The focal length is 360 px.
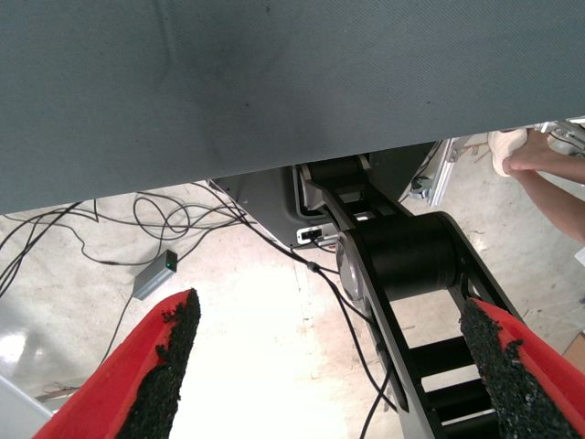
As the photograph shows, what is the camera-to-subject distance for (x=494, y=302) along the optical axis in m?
0.444

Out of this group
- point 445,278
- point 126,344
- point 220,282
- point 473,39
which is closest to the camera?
point 126,344

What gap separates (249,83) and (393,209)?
1.682 ft

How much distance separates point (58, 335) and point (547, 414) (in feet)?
6.075

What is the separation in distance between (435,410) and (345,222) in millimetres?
322

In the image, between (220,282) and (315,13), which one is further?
(220,282)

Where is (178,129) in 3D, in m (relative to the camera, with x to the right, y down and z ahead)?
(-0.062, -0.048, 0.183)

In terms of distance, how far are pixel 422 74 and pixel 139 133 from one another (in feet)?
0.508

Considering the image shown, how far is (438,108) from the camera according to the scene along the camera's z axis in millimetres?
211

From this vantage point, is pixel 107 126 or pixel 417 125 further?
pixel 417 125

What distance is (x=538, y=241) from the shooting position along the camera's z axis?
6.142ft

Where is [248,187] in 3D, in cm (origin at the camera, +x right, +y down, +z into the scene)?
(-12.5, -9.0, 88.5)

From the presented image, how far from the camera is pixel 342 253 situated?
55.7 cm

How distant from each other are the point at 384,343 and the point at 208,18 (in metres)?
0.413

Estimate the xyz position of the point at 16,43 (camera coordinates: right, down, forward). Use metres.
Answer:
(-0.117, -0.075, 0.147)

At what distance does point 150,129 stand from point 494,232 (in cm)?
187.9

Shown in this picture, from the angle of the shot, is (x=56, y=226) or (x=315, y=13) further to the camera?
(x=56, y=226)

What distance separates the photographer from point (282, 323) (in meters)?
1.769

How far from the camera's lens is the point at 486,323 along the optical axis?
8.3 cm

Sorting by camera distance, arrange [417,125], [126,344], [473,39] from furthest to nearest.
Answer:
[417,125] > [473,39] > [126,344]

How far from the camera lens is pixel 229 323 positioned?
1.687 m

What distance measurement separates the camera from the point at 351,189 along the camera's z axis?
31.74 inches

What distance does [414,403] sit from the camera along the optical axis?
1.211 ft
